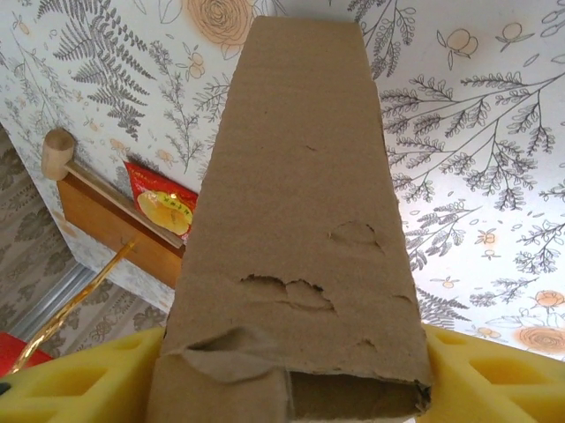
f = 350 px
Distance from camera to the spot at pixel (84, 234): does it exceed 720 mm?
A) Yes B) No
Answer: B)
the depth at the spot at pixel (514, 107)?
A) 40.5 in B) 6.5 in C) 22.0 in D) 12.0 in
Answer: B)
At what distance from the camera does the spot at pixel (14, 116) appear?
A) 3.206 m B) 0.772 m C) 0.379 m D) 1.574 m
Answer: C)
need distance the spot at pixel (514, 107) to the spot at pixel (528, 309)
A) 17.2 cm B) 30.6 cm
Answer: A)
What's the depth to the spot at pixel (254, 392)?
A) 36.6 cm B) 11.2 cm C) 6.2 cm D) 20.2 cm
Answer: C)
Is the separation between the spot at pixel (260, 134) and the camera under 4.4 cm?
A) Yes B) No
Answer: B)
